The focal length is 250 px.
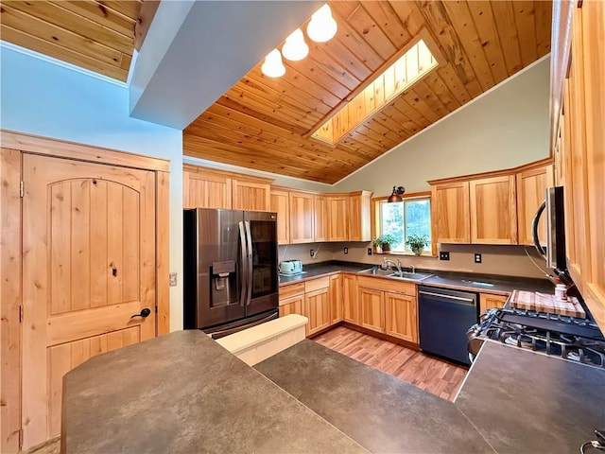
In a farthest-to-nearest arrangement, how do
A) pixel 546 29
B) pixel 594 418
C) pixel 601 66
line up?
pixel 546 29
pixel 594 418
pixel 601 66

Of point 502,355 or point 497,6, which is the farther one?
point 497,6

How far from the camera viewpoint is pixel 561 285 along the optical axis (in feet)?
6.73

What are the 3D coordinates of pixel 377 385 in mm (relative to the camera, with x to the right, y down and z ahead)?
(274, 576, 900)

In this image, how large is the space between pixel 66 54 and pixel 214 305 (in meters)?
2.03

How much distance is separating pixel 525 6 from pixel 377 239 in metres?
2.88

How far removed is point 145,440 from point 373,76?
2868 millimetres

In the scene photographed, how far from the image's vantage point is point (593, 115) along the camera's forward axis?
518 millimetres

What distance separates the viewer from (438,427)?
2.28 feet

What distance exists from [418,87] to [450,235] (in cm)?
176

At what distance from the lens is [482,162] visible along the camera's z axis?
3.11 m

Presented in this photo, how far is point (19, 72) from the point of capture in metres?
1.46

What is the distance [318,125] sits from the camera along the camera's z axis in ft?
9.48

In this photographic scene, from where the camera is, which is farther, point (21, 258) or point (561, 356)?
point (21, 258)

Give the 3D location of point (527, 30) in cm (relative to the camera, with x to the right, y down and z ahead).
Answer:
(205, -179, 225)

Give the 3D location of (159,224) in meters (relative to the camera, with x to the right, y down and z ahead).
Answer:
(-1.13, -0.02, 1.95)

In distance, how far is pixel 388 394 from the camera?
84 cm

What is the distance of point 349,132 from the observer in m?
3.20

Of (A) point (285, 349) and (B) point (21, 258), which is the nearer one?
(A) point (285, 349)

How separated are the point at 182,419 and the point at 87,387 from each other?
0.42 meters

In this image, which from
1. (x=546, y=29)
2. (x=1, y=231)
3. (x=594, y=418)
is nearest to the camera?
(x=594, y=418)

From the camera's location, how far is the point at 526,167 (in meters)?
2.49

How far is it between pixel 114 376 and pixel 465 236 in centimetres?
333
